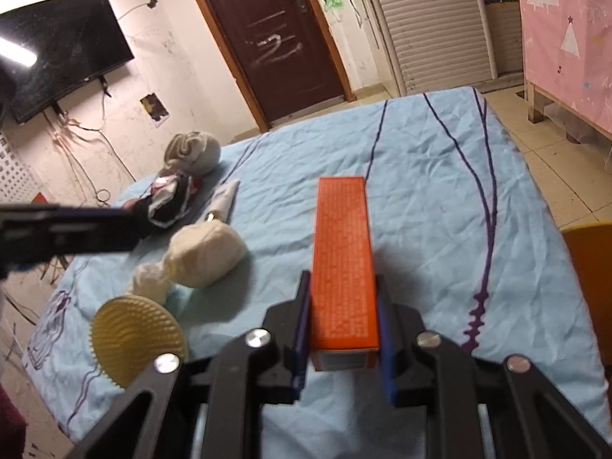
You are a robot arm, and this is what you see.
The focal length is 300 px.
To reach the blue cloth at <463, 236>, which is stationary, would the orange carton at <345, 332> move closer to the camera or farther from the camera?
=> farther
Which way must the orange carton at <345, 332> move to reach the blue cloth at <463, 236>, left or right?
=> right
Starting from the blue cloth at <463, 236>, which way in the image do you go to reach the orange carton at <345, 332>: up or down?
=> down
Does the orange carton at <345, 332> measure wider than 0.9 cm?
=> Yes
